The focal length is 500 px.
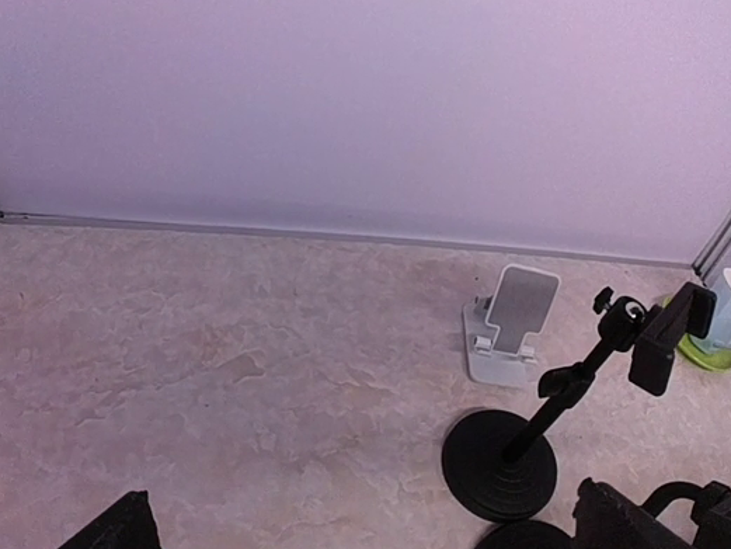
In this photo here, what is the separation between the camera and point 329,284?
547 millimetres

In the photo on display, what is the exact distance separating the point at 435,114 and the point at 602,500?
0.520 metres

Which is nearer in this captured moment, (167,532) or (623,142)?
(167,532)

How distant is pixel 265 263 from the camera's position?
0.552 m

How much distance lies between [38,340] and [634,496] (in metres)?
0.609

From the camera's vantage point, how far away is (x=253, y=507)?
0.349m

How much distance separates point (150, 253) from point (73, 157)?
0.155m

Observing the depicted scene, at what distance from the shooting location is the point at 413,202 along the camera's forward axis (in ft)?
2.072

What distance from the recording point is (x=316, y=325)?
0.501 m

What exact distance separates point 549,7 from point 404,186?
279mm

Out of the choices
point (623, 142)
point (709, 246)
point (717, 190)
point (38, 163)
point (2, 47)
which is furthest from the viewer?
point (709, 246)

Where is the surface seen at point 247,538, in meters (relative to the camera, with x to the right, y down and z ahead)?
(-0.088, 0.198, 0.328)

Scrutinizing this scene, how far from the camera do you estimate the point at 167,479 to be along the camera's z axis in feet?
1.137

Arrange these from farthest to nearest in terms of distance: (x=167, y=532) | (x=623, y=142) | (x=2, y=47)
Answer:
1. (x=623, y=142)
2. (x=2, y=47)
3. (x=167, y=532)

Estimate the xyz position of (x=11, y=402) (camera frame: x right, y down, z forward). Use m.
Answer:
(-0.311, 0.112, 0.350)

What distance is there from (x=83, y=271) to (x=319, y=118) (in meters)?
0.310

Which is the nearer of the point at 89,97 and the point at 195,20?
the point at 195,20

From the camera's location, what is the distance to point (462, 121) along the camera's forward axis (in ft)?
1.833

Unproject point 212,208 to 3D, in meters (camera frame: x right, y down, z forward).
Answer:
(-0.188, -0.081, 0.588)

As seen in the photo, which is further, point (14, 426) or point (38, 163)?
point (38, 163)

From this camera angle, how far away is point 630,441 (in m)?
0.468

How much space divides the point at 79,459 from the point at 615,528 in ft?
1.290

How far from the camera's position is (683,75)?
0.540 meters
